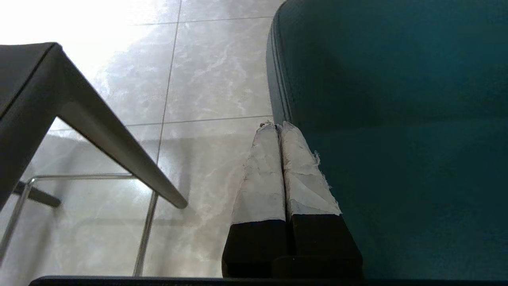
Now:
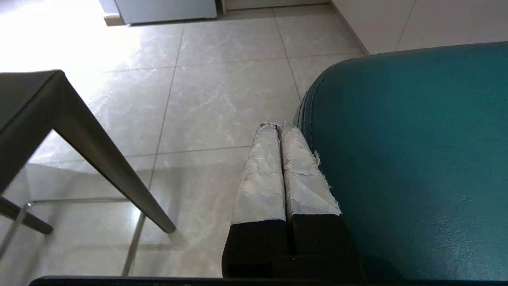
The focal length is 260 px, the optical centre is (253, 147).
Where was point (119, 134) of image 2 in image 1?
[121, 100]
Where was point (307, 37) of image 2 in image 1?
out of view
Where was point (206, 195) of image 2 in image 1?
[217, 169]
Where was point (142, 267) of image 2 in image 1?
[157, 242]
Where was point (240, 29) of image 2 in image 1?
out of view
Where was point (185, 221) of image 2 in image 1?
[196, 196]
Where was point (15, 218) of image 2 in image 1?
[20, 194]
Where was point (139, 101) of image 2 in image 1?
[140, 63]
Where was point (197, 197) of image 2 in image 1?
[208, 170]
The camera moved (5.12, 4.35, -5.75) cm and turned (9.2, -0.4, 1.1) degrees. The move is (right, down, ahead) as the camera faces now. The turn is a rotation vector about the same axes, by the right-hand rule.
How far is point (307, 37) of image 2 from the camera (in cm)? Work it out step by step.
In image 1: out of view, so can't triangulate
Depth by eye: about 151.9 cm
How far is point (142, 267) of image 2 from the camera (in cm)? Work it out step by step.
In image 1: (157, 242)
Lens distortion: small
Without the rotation = (157, 242) rotated by (-9.2, 0.4, -1.1) degrees = (154, 294)
Shift in y = 294 - 267 = 27 px
Pixels from centre = 294 - 147 = 147 px
Depth = (focal length * move down - pixels from centre * move ahead) / shift = (260 * 4.35 - 147 * (-5.75)) / 27 = (1131 - (-845.25)) / 27 = 1976.25 / 27 = 73.2 cm
